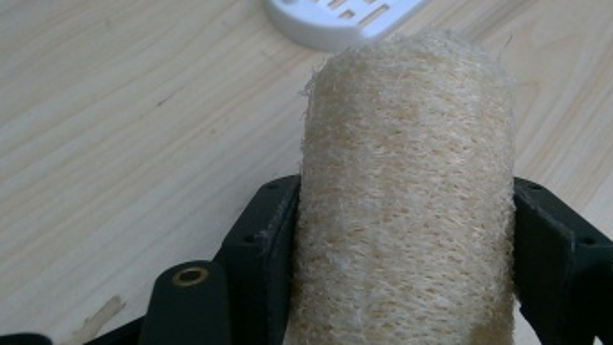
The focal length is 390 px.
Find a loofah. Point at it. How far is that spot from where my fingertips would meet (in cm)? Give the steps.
Where the fingertips would meet: pixel (397, 206), depth ≈ 11.4 cm
Loofah: pixel (399, 331), depth ≈ 6.5 cm
Forward = object depth - fingertip depth = 6.5 - 11.4 = -4.9 cm
Right of the fingertips ≈ -0.4 cm
Down from the fingertips ≈ 1.8 cm
Total distance = √(forward² + right² + down²) = √((-4.9)² + (-0.4)² + 1.8²) = 5.2 cm
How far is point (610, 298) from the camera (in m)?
0.069
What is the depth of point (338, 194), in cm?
7.4
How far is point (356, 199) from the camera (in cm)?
7.2
